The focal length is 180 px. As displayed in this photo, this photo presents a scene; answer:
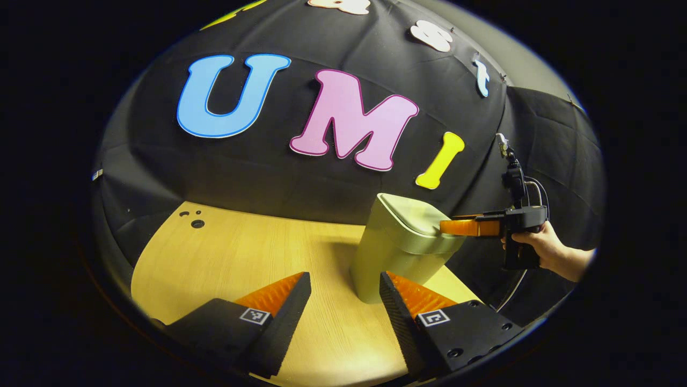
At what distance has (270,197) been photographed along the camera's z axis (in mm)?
531

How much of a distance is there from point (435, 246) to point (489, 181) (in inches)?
32.91

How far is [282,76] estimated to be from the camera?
0.318 m

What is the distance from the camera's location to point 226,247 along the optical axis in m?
0.396

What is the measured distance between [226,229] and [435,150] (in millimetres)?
802

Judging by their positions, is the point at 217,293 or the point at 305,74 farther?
the point at 305,74

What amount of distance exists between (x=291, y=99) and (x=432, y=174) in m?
0.588

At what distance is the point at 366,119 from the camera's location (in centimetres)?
45.5

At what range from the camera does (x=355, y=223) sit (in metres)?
0.686

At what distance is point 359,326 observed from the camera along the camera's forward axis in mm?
290

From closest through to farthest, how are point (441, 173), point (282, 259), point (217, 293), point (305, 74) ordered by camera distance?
1. point (217, 293)
2. point (305, 74)
3. point (282, 259)
4. point (441, 173)

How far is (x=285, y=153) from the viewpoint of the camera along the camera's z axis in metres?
0.462

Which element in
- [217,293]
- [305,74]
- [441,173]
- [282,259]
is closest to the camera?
[217,293]

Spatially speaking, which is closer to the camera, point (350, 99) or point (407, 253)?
point (407, 253)

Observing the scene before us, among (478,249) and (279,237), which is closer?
(279,237)

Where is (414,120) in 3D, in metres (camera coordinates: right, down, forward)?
(0.234, -0.293, 0.492)

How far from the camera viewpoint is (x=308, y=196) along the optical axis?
0.565 metres

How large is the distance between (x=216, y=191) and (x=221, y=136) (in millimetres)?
235

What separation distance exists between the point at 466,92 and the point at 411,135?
1.291 ft

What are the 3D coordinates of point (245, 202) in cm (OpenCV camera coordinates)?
(-34.2, 1.9, 52.1)

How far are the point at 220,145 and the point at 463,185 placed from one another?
1.026 meters

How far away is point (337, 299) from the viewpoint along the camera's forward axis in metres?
0.361

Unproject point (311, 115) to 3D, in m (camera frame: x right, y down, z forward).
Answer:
(-0.090, -0.251, 0.409)
